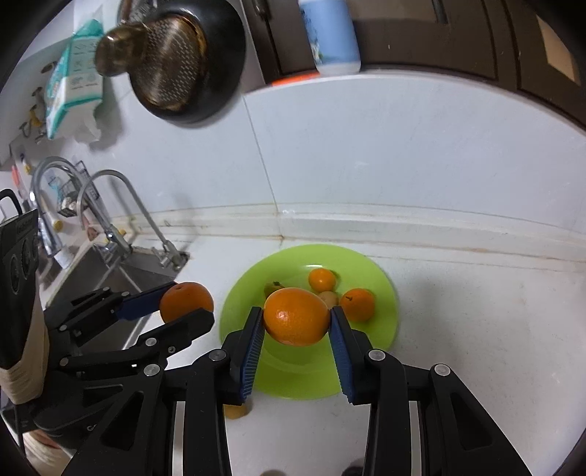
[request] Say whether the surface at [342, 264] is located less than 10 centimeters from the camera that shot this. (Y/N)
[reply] N
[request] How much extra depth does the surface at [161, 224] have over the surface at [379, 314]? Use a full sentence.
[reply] Behind the surface at [379, 314], at a greater camera distance, sits the surface at [161, 224], by 26.1 centimeters.
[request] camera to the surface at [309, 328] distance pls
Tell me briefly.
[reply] The depth of the surface at [309, 328] is 10.5 centimeters.
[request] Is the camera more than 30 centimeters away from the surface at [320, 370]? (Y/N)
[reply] N
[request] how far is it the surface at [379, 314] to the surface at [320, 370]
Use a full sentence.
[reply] distance from the surface at [379, 314] to the surface at [320, 370] is roughly 9.2 centimeters
